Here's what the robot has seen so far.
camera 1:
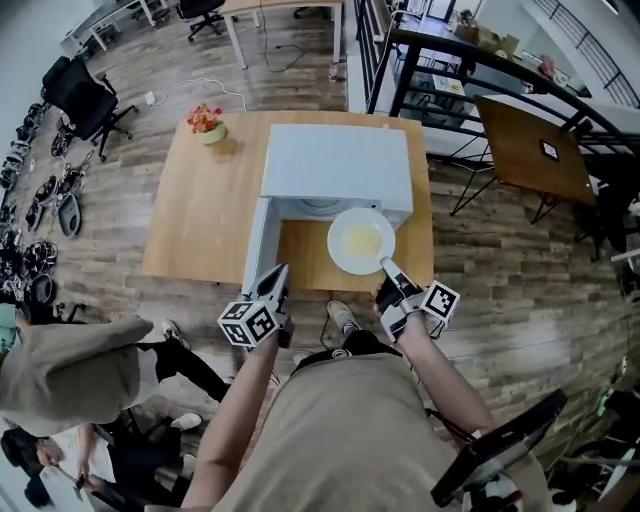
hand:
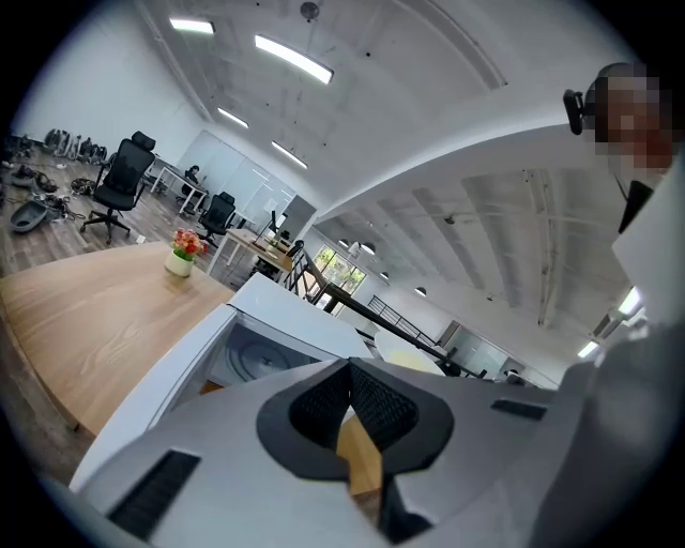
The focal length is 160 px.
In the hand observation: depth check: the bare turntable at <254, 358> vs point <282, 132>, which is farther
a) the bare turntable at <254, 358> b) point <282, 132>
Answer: b
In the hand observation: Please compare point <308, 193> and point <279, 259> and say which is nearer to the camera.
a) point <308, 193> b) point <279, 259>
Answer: b
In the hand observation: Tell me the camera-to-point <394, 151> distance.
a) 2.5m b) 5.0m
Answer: a
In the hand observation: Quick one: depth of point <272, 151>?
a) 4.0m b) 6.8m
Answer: a
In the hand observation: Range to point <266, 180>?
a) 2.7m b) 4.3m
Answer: b
